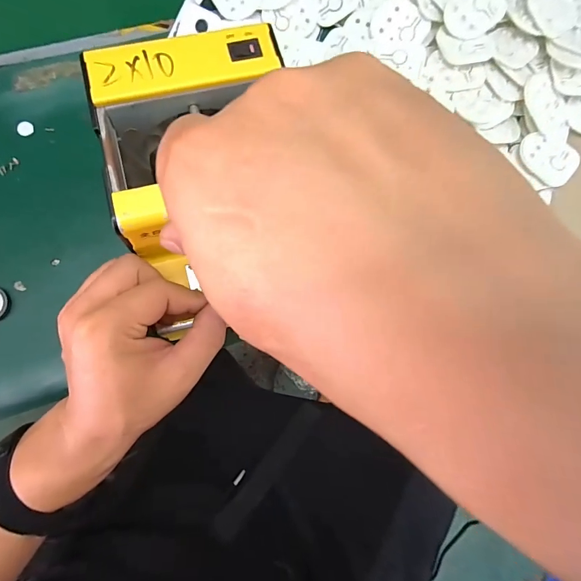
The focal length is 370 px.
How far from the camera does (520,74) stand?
0.40 metres

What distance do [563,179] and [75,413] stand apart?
0.49 meters

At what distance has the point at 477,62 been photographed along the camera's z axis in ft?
1.29

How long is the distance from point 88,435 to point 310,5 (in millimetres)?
460

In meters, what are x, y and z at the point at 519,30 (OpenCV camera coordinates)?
(0.232, -0.270, 0.409)

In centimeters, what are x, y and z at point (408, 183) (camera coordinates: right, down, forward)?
(2.4, -2.3, 8.1)

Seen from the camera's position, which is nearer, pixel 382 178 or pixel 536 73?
pixel 382 178

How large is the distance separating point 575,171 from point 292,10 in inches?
13.21

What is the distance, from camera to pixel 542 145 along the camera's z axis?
409 mm

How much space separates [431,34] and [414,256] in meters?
0.43

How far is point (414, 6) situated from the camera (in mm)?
392

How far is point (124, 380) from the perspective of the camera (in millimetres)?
209

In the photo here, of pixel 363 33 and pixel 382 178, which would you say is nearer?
pixel 382 178

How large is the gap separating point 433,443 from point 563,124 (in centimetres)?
45.5

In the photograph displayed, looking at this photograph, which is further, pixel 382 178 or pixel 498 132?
pixel 498 132

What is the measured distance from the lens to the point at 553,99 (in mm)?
409

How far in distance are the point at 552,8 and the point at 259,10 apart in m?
0.30

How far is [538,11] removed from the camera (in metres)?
0.40

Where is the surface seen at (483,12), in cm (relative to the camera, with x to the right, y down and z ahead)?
(18.8, -27.9, 38.9)

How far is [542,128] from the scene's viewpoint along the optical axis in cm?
40.6

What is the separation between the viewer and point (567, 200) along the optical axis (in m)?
0.41
